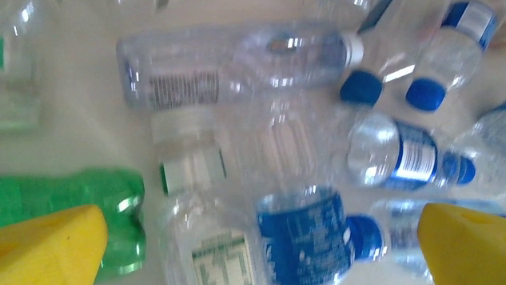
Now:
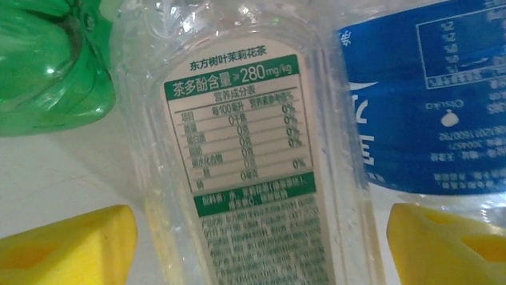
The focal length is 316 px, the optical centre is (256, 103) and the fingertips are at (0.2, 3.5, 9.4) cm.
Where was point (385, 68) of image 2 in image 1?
[276, 232]
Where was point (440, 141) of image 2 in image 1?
[299, 264]
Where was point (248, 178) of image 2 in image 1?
out of view
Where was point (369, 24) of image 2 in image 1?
[269, 215]
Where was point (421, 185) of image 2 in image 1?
[295, 283]
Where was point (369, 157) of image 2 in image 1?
[274, 271]
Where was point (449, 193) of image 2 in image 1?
out of view
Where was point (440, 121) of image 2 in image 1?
[299, 255]
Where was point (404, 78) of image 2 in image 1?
[284, 238]
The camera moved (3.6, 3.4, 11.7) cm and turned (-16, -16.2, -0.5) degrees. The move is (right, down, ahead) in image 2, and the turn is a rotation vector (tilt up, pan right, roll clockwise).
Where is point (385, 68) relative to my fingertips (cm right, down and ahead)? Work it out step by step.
In image 1: (276, 232)
Lens distortion: small
With the camera's turn undone = (276, 232) rotated by (16, 16.2, 0.5) degrees = (365, 142)
Shift in y = 142 - 68 = 74 px
Pixels from centre = 142 - 103 = 39 px
Depth = (focal length * move down - pixels from centre * move ahead) / shift = (316 * 3.4 - 39 * 11.7) / 74 = (1074.4 - 456.3) / 74 = 618.1 / 74 = 8.4 cm
Right of the camera = (x - centre x) * depth / focal length = (385 - 256) * 8.4 / 316 = 3.4 cm
Down from the camera = (y - centre y) * depth / focal length = (68 - 103) * 8.4 / 316 = -0.9 cm
Offset = (right, down, depth) - fingertips = (3.4, -0.9, 8.4) - (0.2, 3.5, 9.4) = (3.2, -4.4, -1.0) cm
Is that point where the fingertips would close? no
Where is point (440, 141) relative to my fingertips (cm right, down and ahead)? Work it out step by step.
In image 1: (299, 264)
Lens distortion: small
With the camera's turn undone = (299, 264) rotated by (16, 16.2, 0.5) degrees = (386, 173)
Shift in x = 386 - 440 = -54 px
Pixels from centre = 386 - 256 = 130 px
Depth = (focal length * move right - pixels from centre * move ahead) / shift = (316 * 3.6 - 130 * 11.7) / (-54) = (1137.6 - 1521) / (-54) = -383.4 / (-54) = 7.1 cm
Right of the camera = (x - centre x) * depth / focal length = (440 - 256) * 7.1 / 316 = 4.1 cm
Down from the camera = (y - centre y) * depth / focal length = (141 - 103) * 7.1 / 316 = 0.9 cm
Offset = (right, down, depth) - fingertips = (4.1, 0.9, 7.1) - (0.2, 3.5, 9.4) = (3.9, -2.6, -2.3) cm
Is that point where the fingertips would close? no
